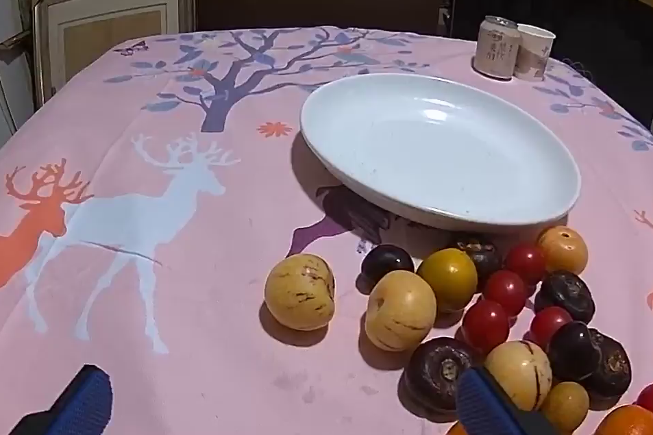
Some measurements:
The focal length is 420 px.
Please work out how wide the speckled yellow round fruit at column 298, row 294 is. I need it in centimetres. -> Approximately 4 cm
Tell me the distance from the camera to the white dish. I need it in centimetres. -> Approximately 36 cm
